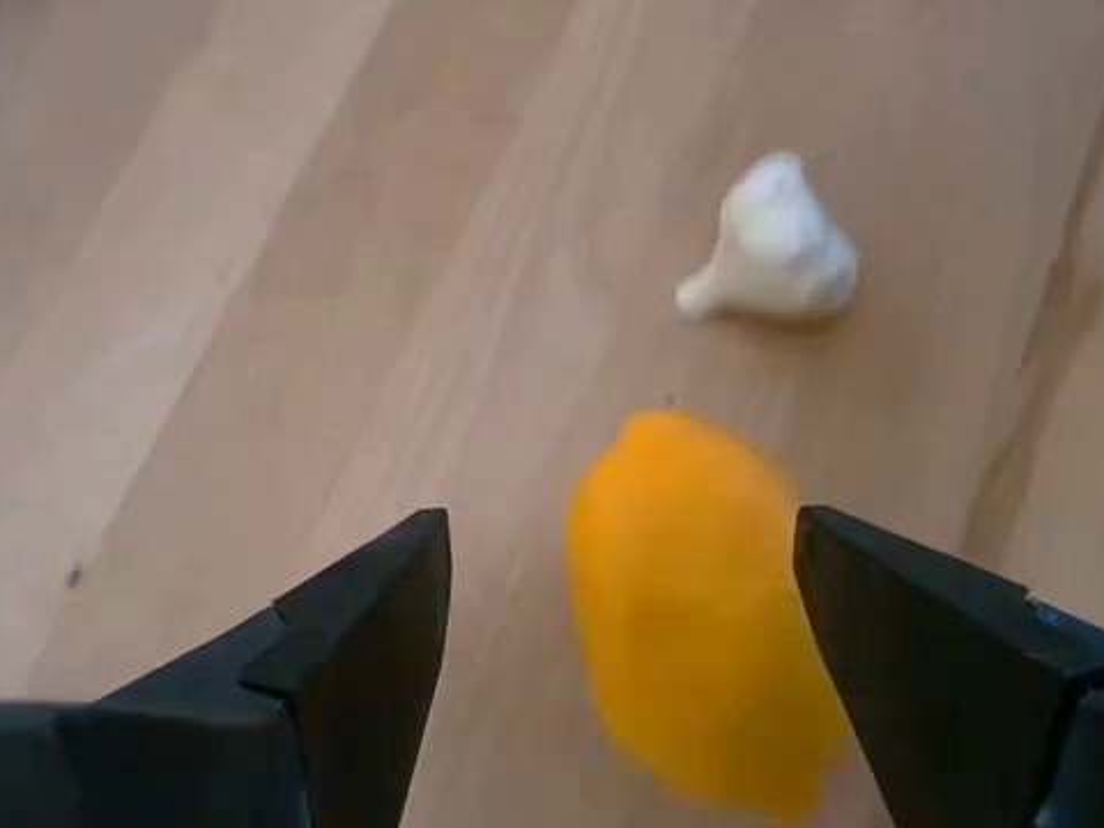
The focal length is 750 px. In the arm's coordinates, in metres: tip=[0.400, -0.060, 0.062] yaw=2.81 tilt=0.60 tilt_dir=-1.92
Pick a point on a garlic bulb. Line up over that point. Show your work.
Garlic bulb: pixel (773, 242)
Going straight down, the gripper lands at: (599, 566)
Error right in the image ≈ 0.038 m
Error up in the image ≈ 0.066 m
Image right, in the arm's axes = (cos(yaw), sin(yaw)) = (cos(2.81), sin(2.81)) = (-0.946, 0.326)
Image up, in the arm's axes = (-sin(yaw), cos(yaw)) = (-0.326, -0.946)
Move = error right × image right + error up × image up = 0.038 × (-0.946, 0.326) + 0.066 × (-0.326, -0.946) = (-0.057, -0.050) m
Goal = tip + move = (0.400, -0.060) + (-0.057, -0.050) = (0.343, -0.110) m
Length of the move = √((-0.057)² + (-0.050)²) = 0.076 m
Already lined up (within 0.02 m)? 0.076 ≥ 0.02, so no
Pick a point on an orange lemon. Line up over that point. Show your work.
Orange lemon: pixel (702, 610)
Going straight down, the gripper lands at: (599, 566)
Error right in the image ≈ 0.019 m
Error up in the image ≈ -0.009 m
Image right, in the arm's axes = (cos(yaw), sin(yaw)) = (cos(2.81), sin(2.81)) = (-0.946, 0.326)
Image up, in the arm's axes = (-sin(yaw), cos(yaw)) = (-0.326, -0.946)
Move = error right × image right + error up × image up = 0.019 × (-0.946, 0.326) + (-0.009) × (-0.326, -0.946) = (-0.015, 0.015) m
Goal = tip + move = (0.400, -0.060) + (-0.015, 0.015) = (0.385, -0.045) m
Length of the move = √((-0.015)² + 0.015²) = 0.021 m
Already lined up (within 0.02 m)? 0.021 ≥ 0.02, so no
